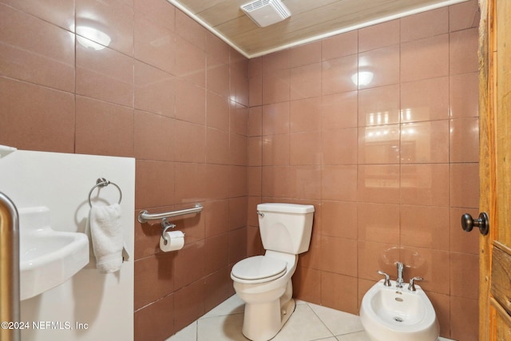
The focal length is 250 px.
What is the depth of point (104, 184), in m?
1.29
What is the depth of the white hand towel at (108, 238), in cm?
120.2
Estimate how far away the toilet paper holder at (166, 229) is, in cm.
159.6
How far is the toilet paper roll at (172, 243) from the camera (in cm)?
156.2
